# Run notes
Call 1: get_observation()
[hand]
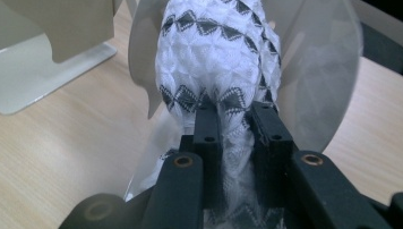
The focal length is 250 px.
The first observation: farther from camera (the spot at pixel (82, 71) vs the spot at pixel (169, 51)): The spot at pixel (82, 71)
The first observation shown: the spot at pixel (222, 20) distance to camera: 107 millimeters
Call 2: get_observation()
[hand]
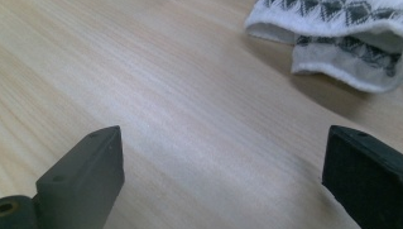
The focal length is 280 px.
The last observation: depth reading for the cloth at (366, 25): 107 millimeters
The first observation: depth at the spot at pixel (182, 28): 105 millimeters
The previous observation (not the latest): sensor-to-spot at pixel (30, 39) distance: 291 millimeters
